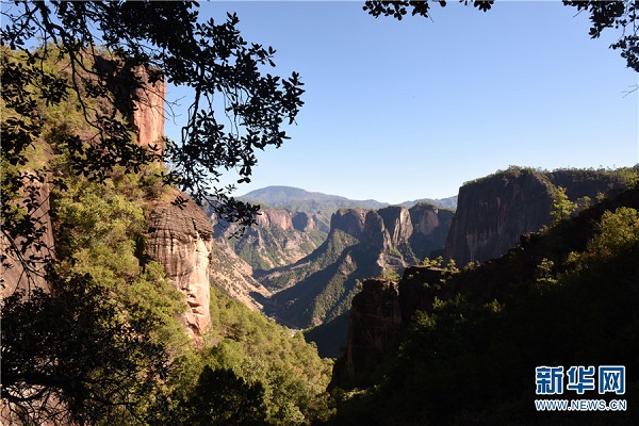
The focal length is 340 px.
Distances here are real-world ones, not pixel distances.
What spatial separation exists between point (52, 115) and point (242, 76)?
25.3 m

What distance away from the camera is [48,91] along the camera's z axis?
4934 mm

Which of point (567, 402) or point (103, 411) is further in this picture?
point (567, 402)

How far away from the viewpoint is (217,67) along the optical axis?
15.3 ft

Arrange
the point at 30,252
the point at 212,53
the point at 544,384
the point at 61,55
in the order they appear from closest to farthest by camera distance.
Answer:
the point at 61,55
the point at 212,53
the point at 544,384
the point at 30,252

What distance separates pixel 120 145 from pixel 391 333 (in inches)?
1388

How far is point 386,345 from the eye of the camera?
36.0 metres

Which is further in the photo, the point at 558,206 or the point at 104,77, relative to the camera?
the point at 558,206

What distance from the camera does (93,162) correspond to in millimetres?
5082

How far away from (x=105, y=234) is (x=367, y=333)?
1079 inches

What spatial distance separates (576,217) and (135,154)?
106 ft

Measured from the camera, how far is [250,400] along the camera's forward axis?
14.7 meters

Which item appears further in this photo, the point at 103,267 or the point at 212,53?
the point at 103,267

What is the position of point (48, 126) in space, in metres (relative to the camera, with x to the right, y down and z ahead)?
(-17.95, -5.75, 22.83)

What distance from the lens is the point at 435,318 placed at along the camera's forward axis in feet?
70.1

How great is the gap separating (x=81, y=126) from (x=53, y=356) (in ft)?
78.2

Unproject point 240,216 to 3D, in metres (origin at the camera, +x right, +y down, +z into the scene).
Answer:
(-1.21, 0.06, 5.27)

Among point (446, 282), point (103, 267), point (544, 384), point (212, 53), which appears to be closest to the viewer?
point (212, 53)

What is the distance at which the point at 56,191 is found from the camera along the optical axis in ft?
67.1

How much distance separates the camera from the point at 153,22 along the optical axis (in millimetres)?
4762

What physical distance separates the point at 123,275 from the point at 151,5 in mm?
20388

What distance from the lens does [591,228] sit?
81.7 feet

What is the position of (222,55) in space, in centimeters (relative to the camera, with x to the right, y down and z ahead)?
(-132, -213, 468)
